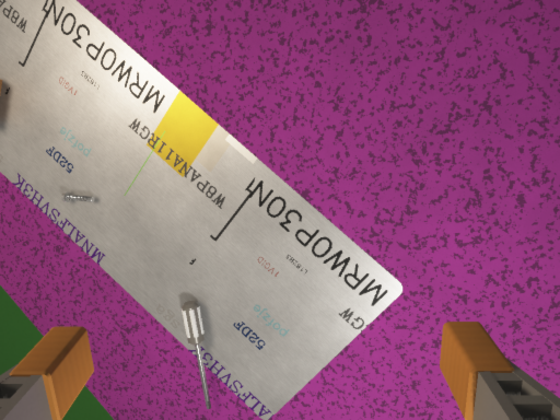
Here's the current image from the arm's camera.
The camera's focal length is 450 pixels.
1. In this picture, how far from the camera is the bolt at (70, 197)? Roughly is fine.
Approx. 48 cm.
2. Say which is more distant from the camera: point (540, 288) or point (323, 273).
Point (323, 273).
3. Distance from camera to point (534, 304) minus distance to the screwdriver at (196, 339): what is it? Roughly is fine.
Approx. -9 cm.
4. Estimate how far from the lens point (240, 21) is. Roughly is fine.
Approx. 39 cm.
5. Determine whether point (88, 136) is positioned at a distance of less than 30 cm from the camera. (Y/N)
N.
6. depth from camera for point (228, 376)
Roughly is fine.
Approx. 48 cm.
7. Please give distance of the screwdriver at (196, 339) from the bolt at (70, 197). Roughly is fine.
Approx. 20 cm.
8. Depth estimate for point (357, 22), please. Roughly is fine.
Approx. 36 cm.
